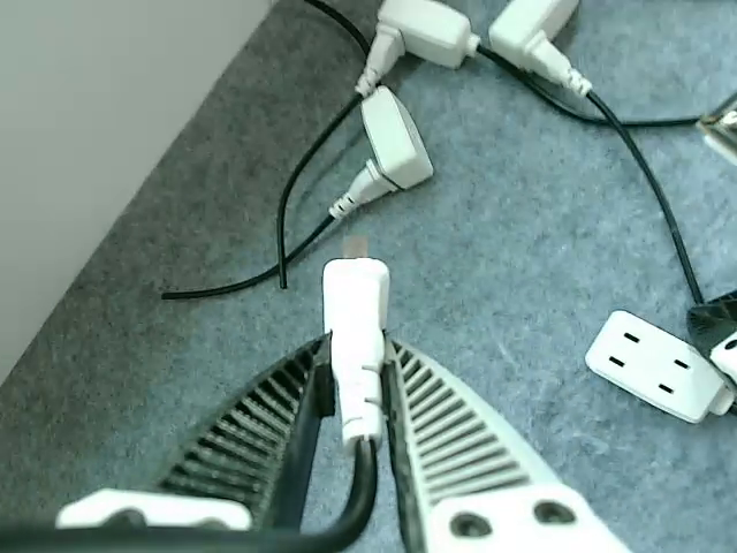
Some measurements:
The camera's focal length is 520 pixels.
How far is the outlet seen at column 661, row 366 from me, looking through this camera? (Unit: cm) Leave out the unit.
21.9
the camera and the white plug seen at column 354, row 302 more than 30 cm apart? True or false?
False
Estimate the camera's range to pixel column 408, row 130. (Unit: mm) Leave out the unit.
268
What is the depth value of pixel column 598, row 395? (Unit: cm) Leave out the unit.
24.3
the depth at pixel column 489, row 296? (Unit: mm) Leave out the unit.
267
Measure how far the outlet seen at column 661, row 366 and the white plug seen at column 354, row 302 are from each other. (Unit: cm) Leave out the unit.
16.0
